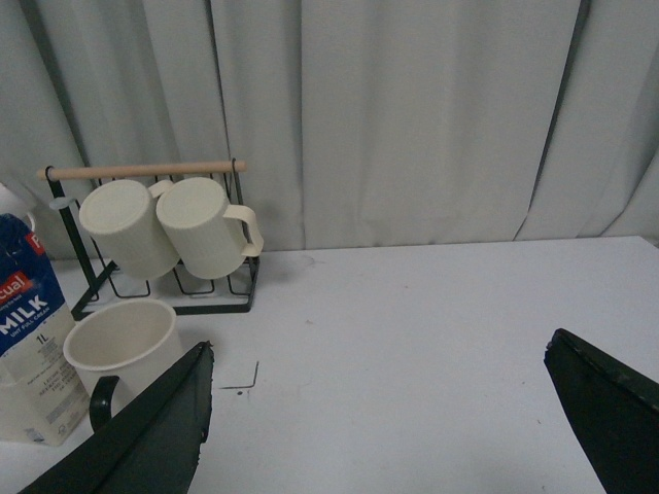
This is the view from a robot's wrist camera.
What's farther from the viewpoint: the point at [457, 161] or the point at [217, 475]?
point at [457, 161]

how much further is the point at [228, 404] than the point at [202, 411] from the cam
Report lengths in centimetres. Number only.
30.8

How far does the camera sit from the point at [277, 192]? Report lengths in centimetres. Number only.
57.6

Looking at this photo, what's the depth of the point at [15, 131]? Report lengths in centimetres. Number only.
49.9

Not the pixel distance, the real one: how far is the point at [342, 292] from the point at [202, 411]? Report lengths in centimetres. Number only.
46.3

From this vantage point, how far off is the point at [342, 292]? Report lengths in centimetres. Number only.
55.1

